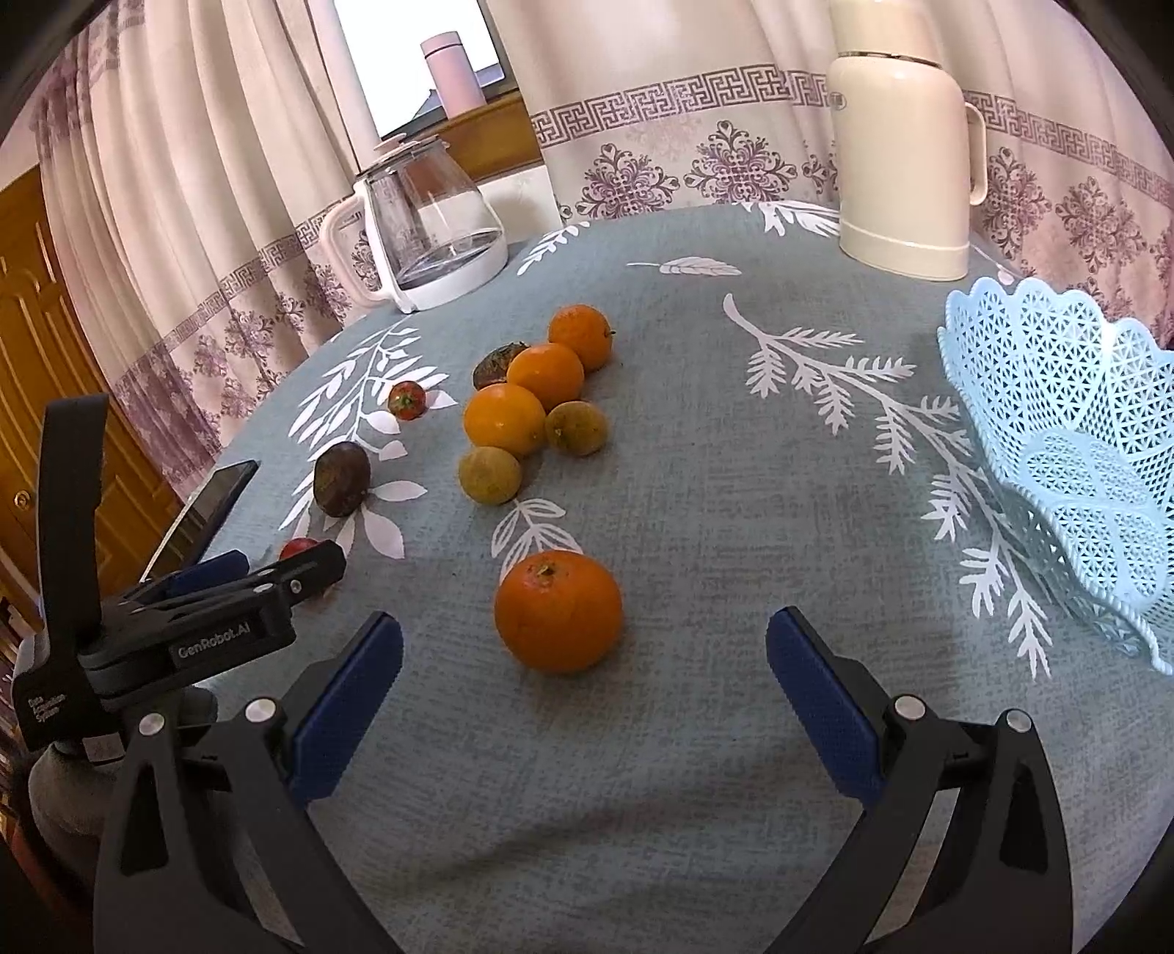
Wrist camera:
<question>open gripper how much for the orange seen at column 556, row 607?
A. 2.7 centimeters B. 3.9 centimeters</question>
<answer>B</answer>
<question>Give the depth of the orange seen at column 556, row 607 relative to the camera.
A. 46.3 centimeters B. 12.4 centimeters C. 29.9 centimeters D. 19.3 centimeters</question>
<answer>B</answer>
